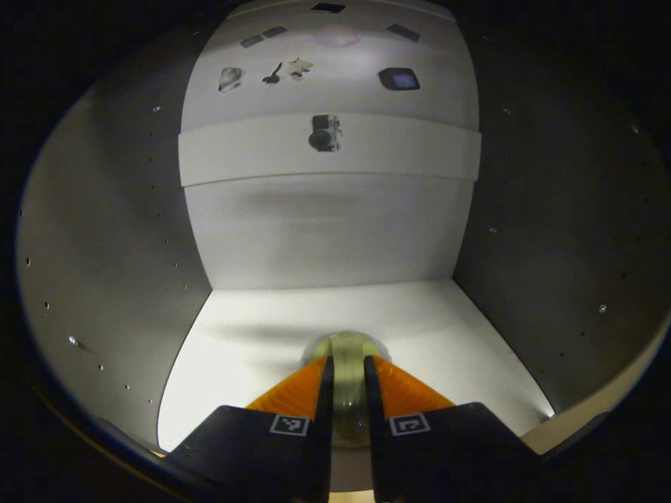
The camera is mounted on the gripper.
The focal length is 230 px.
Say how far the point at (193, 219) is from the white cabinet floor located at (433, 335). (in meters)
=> Approximately 0.323 meters.
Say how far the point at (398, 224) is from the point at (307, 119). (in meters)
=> Approximately 0.172 meters.
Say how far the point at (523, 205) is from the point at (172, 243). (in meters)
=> Approximately 0.364 meters.
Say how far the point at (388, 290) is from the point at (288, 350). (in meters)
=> Approximately 0.161 meters.
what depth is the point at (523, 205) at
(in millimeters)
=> Roughly 161 millimeters from the viewpoint.
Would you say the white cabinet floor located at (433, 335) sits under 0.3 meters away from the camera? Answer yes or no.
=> yes
